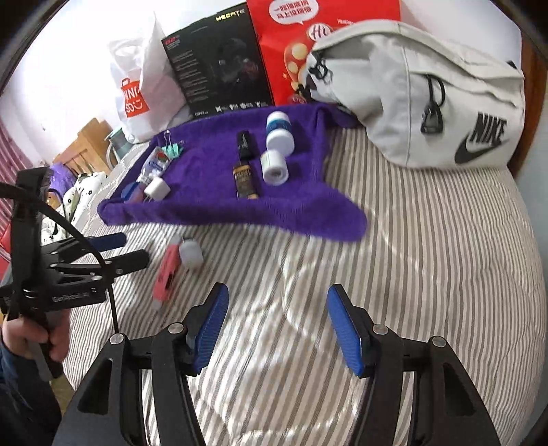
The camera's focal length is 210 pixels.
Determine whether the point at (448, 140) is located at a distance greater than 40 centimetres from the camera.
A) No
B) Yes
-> A) No
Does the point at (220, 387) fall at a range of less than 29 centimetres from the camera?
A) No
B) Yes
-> B) Yes
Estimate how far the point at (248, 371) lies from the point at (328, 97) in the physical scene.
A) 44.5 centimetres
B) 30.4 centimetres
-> B) 30.4 centimetres
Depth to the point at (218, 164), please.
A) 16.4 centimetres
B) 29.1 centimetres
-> B) 29.1 centimetres
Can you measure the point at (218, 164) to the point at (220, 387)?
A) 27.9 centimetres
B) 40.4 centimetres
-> A) 27.9 centimetres
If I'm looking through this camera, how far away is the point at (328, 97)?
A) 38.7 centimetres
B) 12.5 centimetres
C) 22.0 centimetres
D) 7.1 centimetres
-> C) 22.0 centimetres
